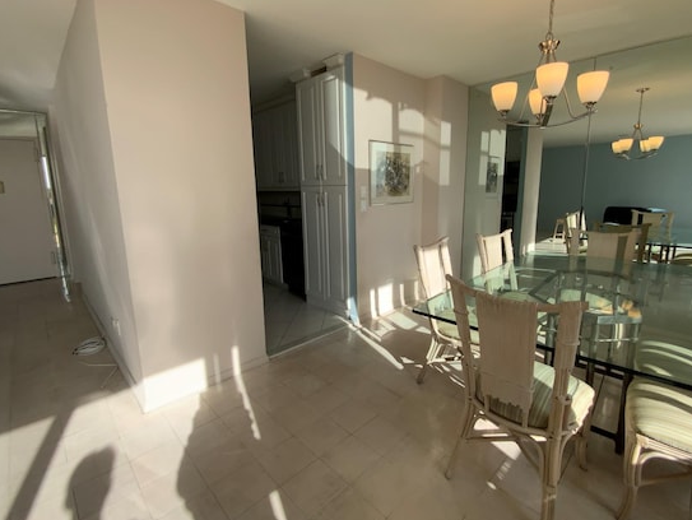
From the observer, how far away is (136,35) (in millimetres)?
1779

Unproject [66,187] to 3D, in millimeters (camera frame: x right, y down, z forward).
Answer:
(-3252, -858, 3971)

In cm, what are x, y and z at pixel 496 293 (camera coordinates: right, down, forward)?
(96, 21, 205)

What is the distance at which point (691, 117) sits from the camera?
96.3 inches

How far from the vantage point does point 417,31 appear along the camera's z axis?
91.8 inches

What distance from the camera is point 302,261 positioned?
13.0 ft

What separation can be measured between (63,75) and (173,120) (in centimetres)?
184

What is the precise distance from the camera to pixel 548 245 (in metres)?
3.70

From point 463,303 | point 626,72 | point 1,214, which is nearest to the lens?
point 463,303

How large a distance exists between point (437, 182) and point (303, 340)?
214 centimetres

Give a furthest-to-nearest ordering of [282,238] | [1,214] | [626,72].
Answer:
[1,214], [282,238], [626,72]

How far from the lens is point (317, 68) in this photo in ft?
10.1

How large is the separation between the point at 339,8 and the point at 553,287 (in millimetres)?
2327

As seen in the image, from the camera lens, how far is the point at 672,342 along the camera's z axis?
4.94ft

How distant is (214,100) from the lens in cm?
207

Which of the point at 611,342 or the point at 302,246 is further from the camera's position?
the point at 302,246

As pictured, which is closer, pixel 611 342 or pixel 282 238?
pixel 611 342

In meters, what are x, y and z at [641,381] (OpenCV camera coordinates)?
(1.39, 0.57, 1.49)

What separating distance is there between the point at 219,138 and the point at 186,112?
0.75 feet

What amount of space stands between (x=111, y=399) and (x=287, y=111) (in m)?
3.38

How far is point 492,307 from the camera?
1.15 meters

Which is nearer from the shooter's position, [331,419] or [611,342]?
[611,342]

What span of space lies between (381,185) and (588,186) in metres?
2.09
